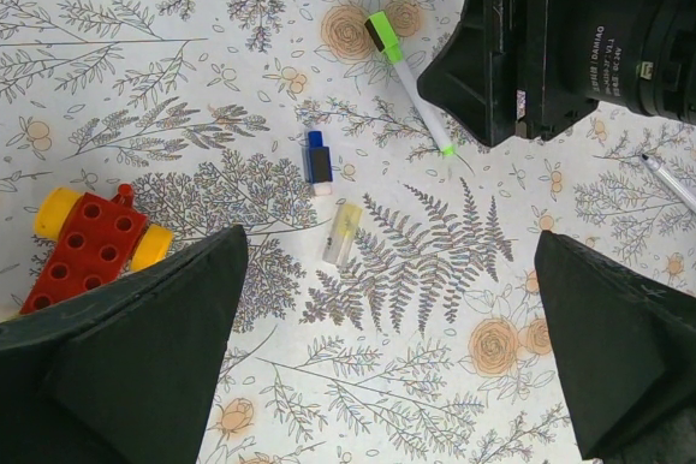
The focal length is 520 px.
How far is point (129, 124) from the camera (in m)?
0.29
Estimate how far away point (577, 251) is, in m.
0.12
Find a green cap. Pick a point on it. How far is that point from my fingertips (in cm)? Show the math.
Where the fingertips would meet: at (390, 246), depth ≈ 14.9 cm
Green cap: at (379, 28), depth ≈ 34.1 cm
Ahead = object depth - fingertip depth = 34.1 - 14.9 = 19.2 cm
Right of the fingertips ≈ -1.0 cm
Down from the fingertips ≈ -11.9 cm
Straight-line distance = sqrt(ahead^2 + right^2 + down^2) = sqrt(19.2^2 + (-1.0)^2 + (-11.9)^2) = 22.6 cm
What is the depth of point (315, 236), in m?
0.33
